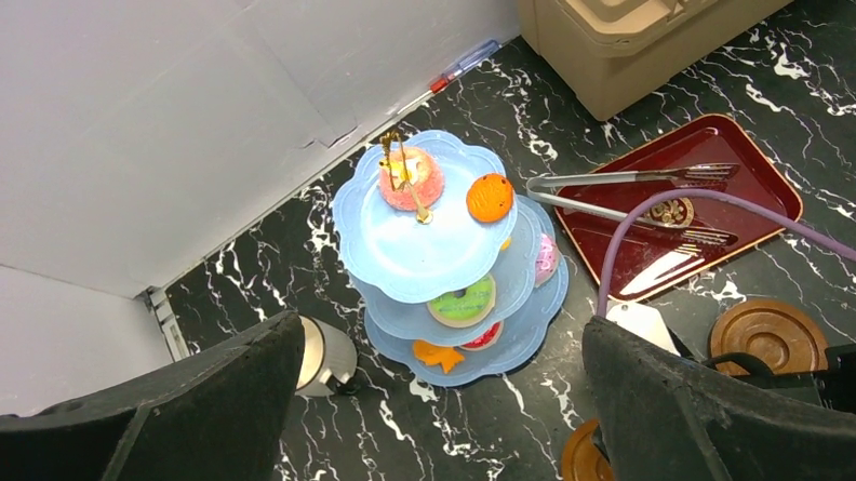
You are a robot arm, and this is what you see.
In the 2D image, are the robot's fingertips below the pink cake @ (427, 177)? Yes.
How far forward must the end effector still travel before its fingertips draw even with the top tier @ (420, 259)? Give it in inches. Roughly 6.6in ahead of the tips.
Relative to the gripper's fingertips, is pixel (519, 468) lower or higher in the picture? Pixel (519, 468) is lower in the picture.
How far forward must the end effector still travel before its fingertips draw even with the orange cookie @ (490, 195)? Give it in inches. Roughly 8.3in ahead of the tips.
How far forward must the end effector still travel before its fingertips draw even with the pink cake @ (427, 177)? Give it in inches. Roughly 8.7in ahead of the tips.
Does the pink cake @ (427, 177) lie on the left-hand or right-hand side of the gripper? Left.
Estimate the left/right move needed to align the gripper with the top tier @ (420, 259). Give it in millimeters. 21mm to the left or so.
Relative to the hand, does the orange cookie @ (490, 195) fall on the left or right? The orange cookie @ (490, 195)? right.
